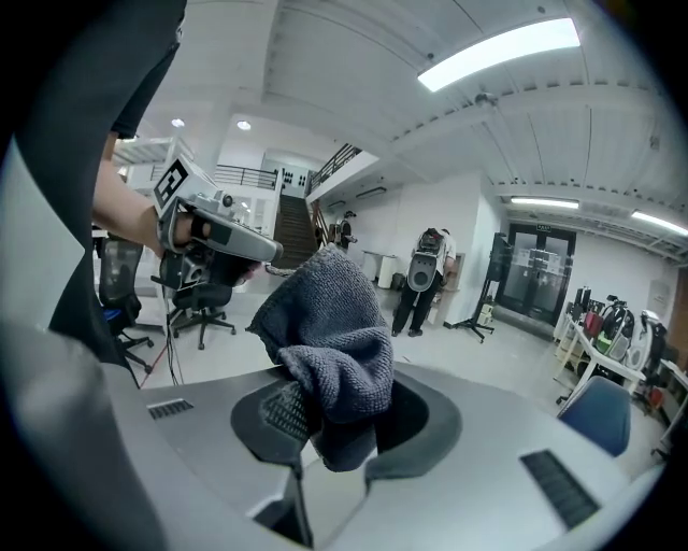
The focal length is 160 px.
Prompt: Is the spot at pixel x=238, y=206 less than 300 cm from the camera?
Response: no

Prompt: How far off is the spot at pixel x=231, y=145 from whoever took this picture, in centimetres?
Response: 535.6 cm

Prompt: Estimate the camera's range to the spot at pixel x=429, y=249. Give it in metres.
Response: 1.845 m

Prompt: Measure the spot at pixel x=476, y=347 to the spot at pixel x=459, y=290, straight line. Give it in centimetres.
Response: 99.7 cm

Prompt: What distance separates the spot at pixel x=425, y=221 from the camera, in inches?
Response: 127.7 in

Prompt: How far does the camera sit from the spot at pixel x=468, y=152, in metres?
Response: 1.857 m

